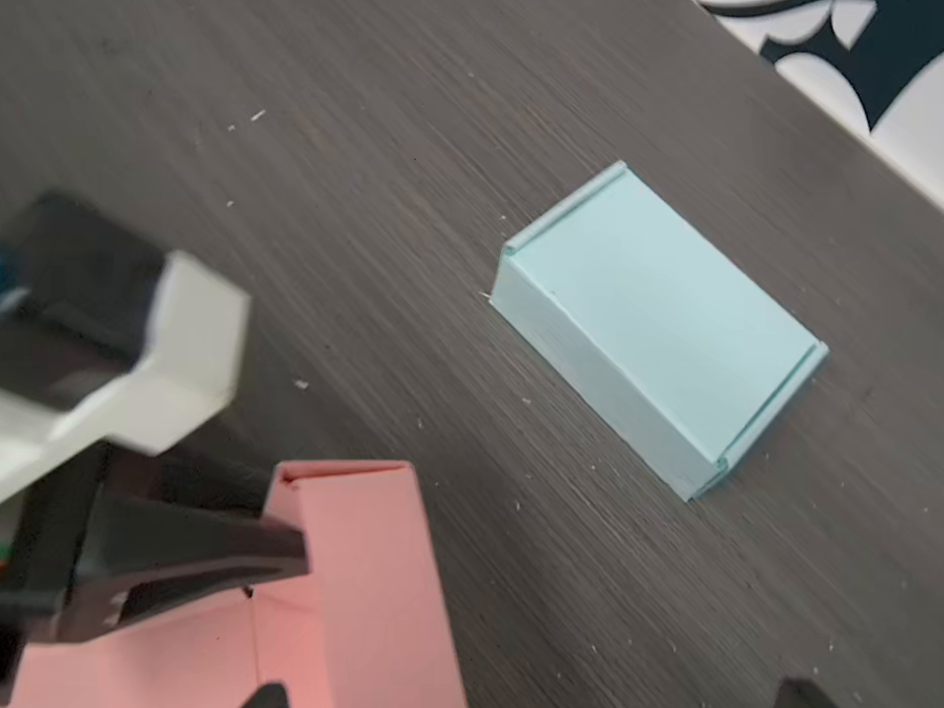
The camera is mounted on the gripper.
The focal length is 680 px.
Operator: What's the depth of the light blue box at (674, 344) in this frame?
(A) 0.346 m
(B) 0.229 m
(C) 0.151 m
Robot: (A) 0.346 m
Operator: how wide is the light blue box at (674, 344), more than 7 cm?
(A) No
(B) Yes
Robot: (B) Yes
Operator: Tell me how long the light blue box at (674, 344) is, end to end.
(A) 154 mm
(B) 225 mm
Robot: (A) 154 mm
